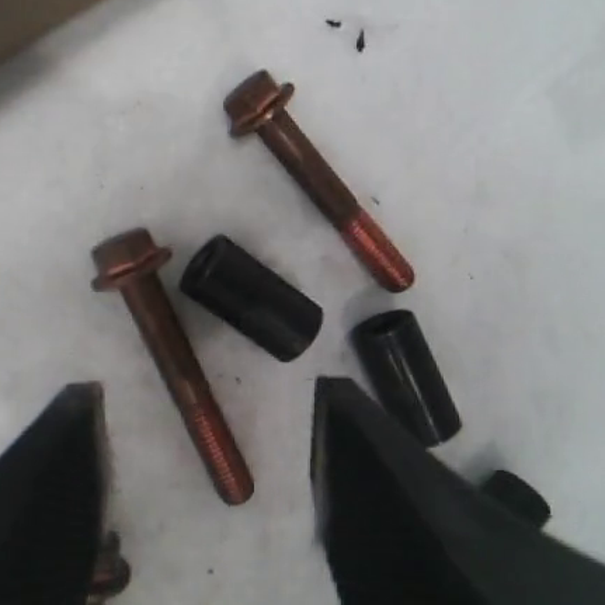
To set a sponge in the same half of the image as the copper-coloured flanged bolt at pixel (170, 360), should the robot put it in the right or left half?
left
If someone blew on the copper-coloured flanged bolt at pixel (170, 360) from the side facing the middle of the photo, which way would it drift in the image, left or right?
left
